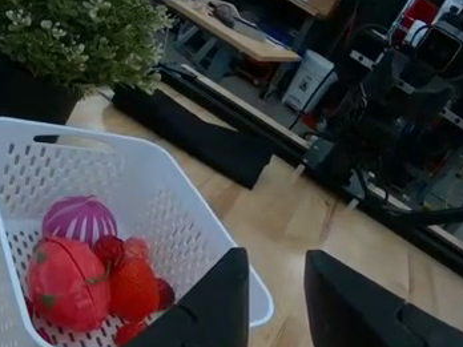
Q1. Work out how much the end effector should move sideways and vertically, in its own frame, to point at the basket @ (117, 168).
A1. 110 millimetres to the left and 43 millimetres down.

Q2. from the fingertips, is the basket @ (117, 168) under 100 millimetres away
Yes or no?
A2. No.

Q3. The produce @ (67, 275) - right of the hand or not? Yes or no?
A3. No.

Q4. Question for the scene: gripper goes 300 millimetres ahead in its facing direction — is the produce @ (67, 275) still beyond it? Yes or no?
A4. No.

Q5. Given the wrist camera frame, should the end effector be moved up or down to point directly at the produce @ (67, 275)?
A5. Down.

